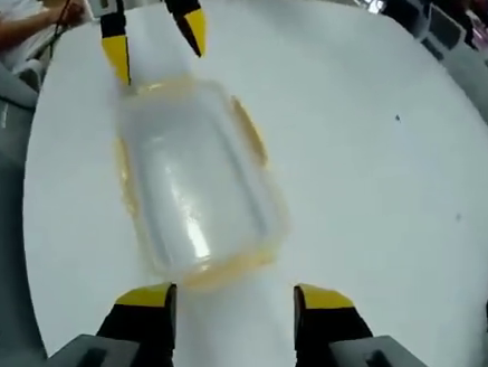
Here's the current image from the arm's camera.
Input: I'm curious how wide the container at (202, 196) is.
Output: roughly 16.1 cm
Input: Checking: how far is the container at (202, 196) from my camera right now?
Output: roughly 23.9 cm
